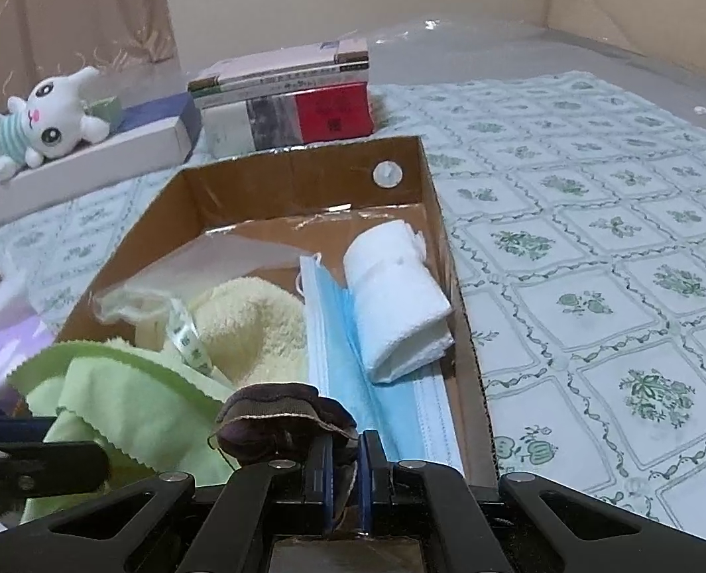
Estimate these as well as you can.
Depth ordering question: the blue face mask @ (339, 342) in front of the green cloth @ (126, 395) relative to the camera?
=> No
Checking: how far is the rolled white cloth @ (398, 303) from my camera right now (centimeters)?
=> 26.5 cm
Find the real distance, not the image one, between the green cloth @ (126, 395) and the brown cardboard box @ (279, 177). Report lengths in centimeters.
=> 27.4 cm
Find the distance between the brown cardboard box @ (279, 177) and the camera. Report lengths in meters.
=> 0.416 m
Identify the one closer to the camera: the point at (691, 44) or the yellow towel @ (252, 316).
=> The yellow towel @ (252, 316)
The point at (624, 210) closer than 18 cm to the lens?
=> No
